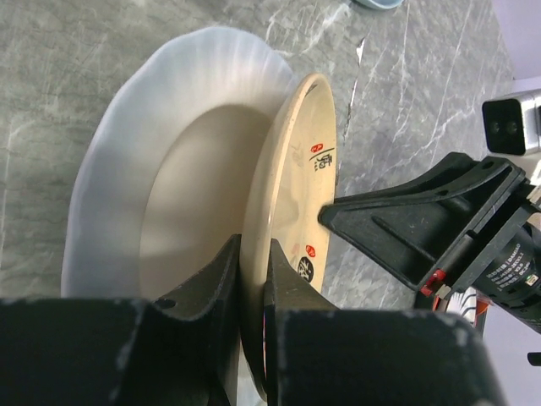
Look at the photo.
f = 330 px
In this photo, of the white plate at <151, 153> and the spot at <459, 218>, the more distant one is the spot at <459, 218>.
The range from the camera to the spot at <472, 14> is 50.2 cm.
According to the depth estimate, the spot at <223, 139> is 17.2 cm from the camera.
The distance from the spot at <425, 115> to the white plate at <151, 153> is 37.6 cm.
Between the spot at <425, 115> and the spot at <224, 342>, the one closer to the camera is the spot at <224, 342>.
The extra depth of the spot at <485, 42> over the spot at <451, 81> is 9.7 cm.
